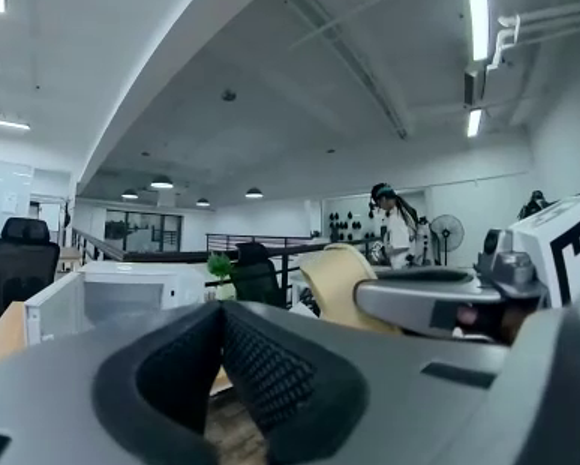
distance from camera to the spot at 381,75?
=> 2.973 m.
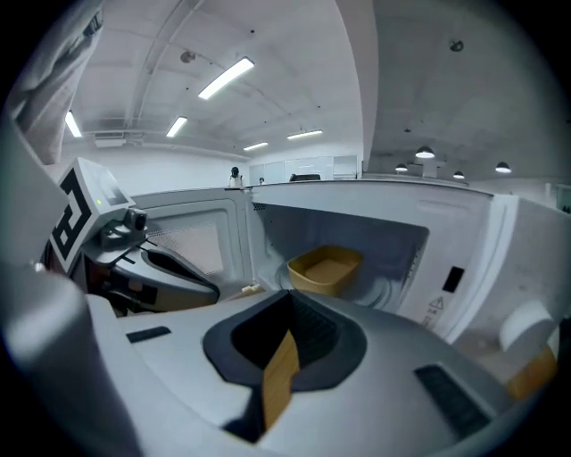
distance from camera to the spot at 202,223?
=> 0.222 m.
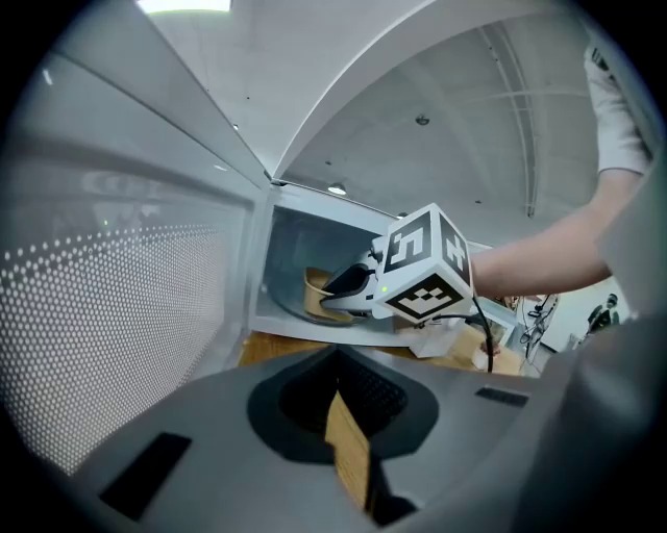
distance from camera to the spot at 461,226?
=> 4.549 m.
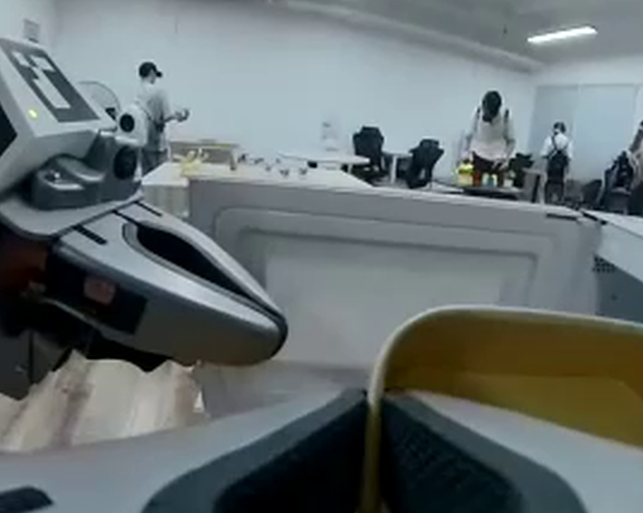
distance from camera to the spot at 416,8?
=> 4.588 m.
